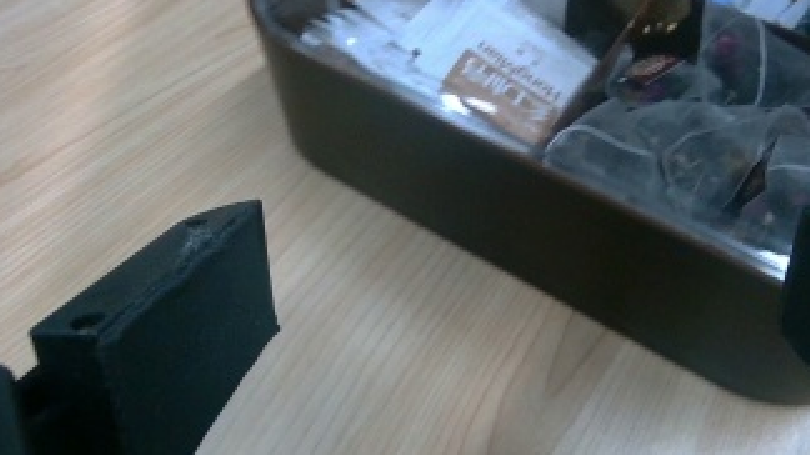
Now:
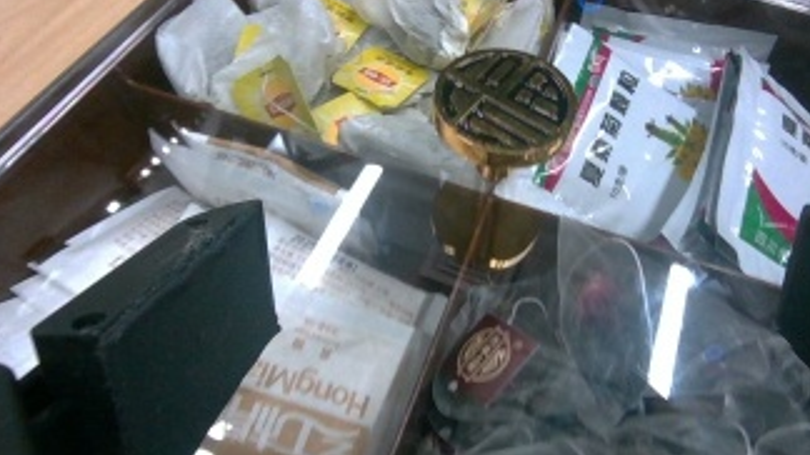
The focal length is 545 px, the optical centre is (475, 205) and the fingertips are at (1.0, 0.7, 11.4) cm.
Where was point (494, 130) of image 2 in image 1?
out of view
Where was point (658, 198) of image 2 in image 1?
[775, 13]
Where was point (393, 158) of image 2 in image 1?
out of view
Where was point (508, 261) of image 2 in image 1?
[664, 28]
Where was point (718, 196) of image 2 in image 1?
out of view
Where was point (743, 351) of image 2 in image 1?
out of view
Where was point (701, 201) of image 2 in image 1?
out of view
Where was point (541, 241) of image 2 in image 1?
[690, 17]
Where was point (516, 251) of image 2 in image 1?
[671, 21]
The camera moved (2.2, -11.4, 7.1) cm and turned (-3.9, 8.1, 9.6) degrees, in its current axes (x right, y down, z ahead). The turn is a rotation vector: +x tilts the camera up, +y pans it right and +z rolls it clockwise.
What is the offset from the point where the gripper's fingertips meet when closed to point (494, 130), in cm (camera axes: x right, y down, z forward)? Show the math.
Same point in image 1: out of view, so can't triangulate
Estimated depth ≈ 11.7 cm
Right of the camera = (x - centre x) · depth / focal length = (494 - 475) · 11.7 / 545 = 0.4 cm
Down from the camera = (y - centre y) · depth / focal length = (130 - 205) · 11.7 / 545 = -1.6 cm
From the fingertips = (right, down, depth) - fingertips = (0.4, -1.6, 11.7) - (1.0, 0.7, 11.4) = (-0.6, -2.3, 0.3) cm
Between the fingers? no
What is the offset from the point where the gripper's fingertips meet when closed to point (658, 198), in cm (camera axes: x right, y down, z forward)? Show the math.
Same point in image 1: (775, 13)
Lens distortion: small
Corrected for the turn = (775, 13) rotated by (3.9, -8.1, -9.6) degrees = (651, -57)
Parallax in y = -57 - 198 = -255 px
Pixels from centre = -57 - 205 = -262 px
Depth = (focal length · move down - pixels from centre · move ahead) / parallax = (545 · (-11.4) - (-262) · 7.1) / (-255) = (-6213 - (-1860.2)) / (-255) = -4352.8 / (-255) = 17.1 cm
Right of the camera = (x - centre x) · depth / focal length = (658 - 475) · 17.1 / 545 = 5.7 cm
Down from the camera = (y - centre y) · depth / focal length = (198 - 205) · 17.1 / 545 = -0.2 cm
From the fingertips = (right, down, depth) - fingertips = (5.7, -0.2, 17.1) - (1.0, 0.7, 11.4) = (4.7, -0.9, 5.7) cm
Between the fingers? no
